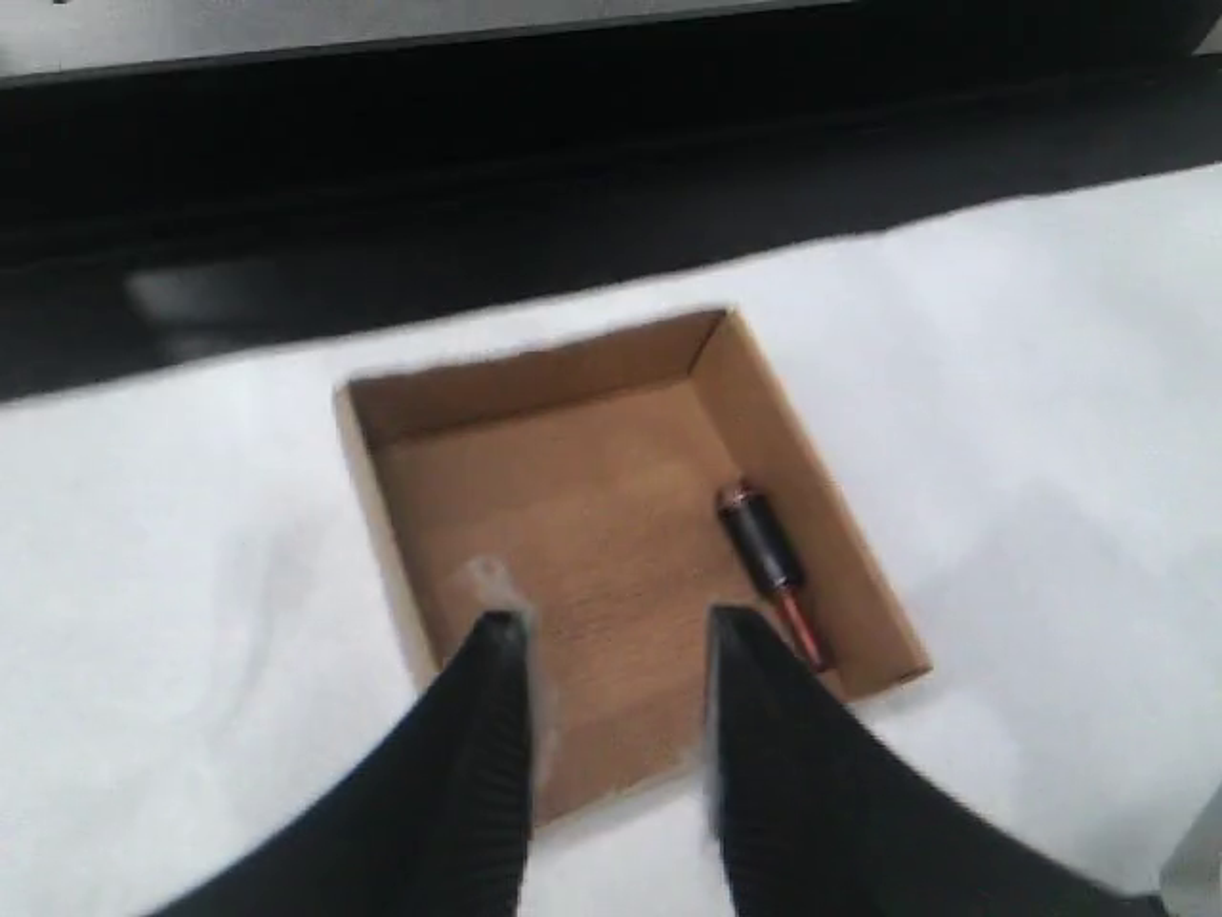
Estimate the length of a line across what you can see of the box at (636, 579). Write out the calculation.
Actual size ≈ 15.1 cm
Opposite edges: (547, 350), (699, 739)
Size in pixels = √((699 - 547)² + (739 - 350)²) = 418 px
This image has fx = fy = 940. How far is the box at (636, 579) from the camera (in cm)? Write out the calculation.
Depth = focal length · actual size / size in pixels = 940 · 15.1 / 418 = 34.0 cm
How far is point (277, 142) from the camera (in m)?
0.410
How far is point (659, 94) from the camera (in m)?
0.468
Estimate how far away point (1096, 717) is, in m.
0.363
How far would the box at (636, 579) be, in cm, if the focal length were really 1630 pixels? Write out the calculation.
Depth = focal length · actual size / size in pixels = 1630 · 15.1 / 418 = 58.9 cm
